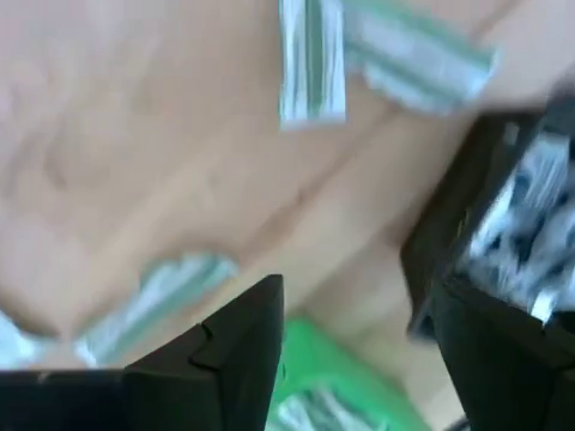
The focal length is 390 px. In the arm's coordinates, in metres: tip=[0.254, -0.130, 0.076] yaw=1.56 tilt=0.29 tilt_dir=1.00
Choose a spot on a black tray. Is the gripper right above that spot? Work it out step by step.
Black tray: pixel (556, 228)
Where the gripper would land: (299, 181)
Error right in the image ≈ 0.117 m
Error up in the image ≈ -0.023 m
Image right, in the arm's axes = (cos(yaw), sin(yaw)) = (cos(1.56), sin(1.56)) = (0.011, 1.000)
Image up, in the arm's axes = (-sin(yaw), cos(yaw)) = (-1.000, 0.011)
Move = error right × image right + error up × image up = 0.117 × (0.011, 1.000) + (-0.023) × (-1.000, 0.011) = (0.024, 0.117) m
Target = tip + move = (0.254, -0.130) + (0.024, 0.117) = (0.278, -0.013) m
Distance to move = √(0.024² + 0.117²) = 0.119 m
Lined up (within 0.02 m)? 0.119 ≥ 0.02, so no
